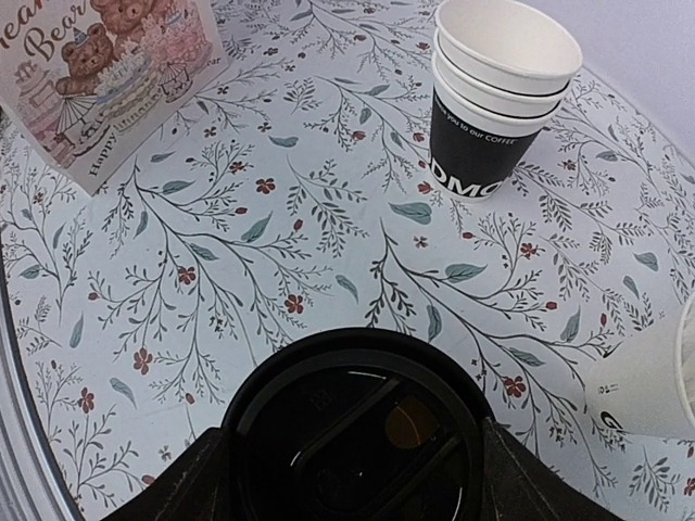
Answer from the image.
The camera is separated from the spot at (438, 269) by 0.262 m.
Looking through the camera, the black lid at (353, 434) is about 0.092 m away.
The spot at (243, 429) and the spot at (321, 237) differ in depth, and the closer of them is the spot at (243, 429).
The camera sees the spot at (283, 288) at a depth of 0.258 m.
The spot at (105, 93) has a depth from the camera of 0.252 m.
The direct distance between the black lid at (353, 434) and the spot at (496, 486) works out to 0.042 m.
